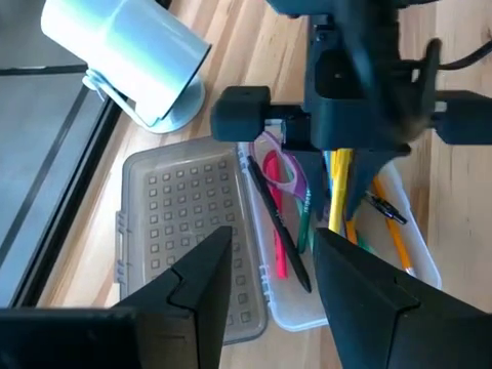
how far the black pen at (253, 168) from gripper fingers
Around 24.9 centimetres, I'd say.
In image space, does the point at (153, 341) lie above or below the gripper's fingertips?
The point at (153, 341) appears below the gripper's fingertips in the picture.
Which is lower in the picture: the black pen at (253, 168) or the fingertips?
The fingertips are lower in the picture.
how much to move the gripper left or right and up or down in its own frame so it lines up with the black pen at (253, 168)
Move the gripper 0.5 centimetres to the left and 4.7 centimetres down.
